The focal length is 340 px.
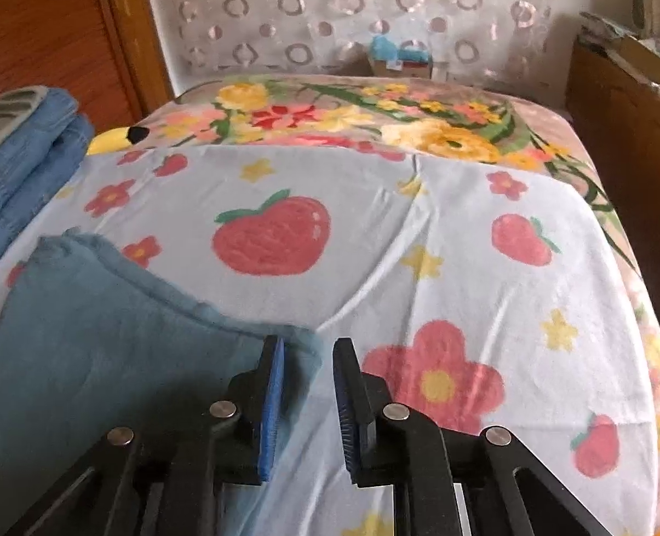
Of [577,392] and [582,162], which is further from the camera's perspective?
[582,162]

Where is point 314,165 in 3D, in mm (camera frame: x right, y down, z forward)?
(-12, -82, 262)

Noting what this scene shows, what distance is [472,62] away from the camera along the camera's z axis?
144.0 cm

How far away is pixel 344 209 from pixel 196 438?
18.3 centimetres

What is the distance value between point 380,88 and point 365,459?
1.199 m

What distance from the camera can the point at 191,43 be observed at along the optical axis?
1619 millimetres

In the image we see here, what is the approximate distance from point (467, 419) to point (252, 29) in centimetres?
205.9

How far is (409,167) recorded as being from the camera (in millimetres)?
254

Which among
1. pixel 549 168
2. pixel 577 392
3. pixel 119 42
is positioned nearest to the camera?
pixel 577 392

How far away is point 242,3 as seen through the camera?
140.3 cm

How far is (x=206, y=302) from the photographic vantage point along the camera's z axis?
0.179 metres

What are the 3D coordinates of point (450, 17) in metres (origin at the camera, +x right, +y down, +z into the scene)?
(0.649, -1.274, 1.304)

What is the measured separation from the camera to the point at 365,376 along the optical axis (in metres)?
0.098

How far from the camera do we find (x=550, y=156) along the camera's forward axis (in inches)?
29.82

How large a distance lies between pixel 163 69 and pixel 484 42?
6.344ft

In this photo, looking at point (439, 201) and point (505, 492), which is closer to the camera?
point (505, 492)

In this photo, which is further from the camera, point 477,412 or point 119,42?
point 119,42

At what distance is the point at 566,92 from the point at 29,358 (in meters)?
2.238

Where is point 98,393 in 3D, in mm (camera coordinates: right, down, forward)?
(-116, 66, 134)

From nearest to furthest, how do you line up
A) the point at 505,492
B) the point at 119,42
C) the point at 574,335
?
the point at 505,492 < the point at 574,335 < the point at 119,42

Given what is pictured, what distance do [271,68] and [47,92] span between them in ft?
5.846

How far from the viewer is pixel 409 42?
147.5cm

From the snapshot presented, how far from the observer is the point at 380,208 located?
0.224 meters
